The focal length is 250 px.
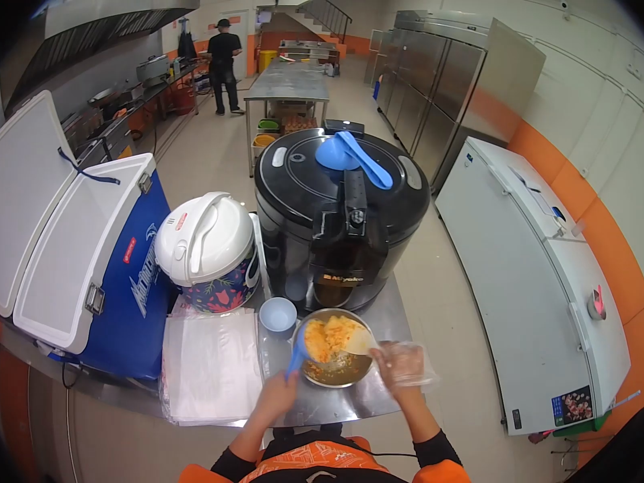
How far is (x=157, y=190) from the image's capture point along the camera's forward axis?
0.532m

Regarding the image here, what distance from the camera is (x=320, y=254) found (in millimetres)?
478

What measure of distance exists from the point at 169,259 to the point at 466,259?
6.276 feet

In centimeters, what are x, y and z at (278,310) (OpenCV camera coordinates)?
(-11.4, 17.8, 62.2)

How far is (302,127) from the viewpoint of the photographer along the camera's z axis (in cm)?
206.4

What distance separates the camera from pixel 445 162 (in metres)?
1.967

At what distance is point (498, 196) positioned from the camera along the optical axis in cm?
133.5

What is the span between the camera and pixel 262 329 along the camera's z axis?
0.624m

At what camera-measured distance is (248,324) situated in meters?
0.601

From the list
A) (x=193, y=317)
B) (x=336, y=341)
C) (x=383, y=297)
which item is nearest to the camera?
(x=336, y=341)

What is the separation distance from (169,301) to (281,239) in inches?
15.70

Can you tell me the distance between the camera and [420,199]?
18.29 inches

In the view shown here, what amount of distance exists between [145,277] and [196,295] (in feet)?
0.459

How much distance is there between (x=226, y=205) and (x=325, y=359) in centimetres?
42.1

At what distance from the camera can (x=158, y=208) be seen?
1.772 feet

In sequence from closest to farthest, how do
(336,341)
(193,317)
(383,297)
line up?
(336,341) < (193,317) < (383,297)

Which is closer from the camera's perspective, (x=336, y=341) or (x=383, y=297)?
(x=336, y=341)

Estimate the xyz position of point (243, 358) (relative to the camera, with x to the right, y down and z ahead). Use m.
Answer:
(-0.199, 0.290, 0.545)

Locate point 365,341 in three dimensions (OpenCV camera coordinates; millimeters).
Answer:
(84, 194, 449)

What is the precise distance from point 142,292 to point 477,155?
2.097 meters

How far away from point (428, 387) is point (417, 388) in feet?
3.963

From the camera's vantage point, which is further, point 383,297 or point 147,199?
point 383,297
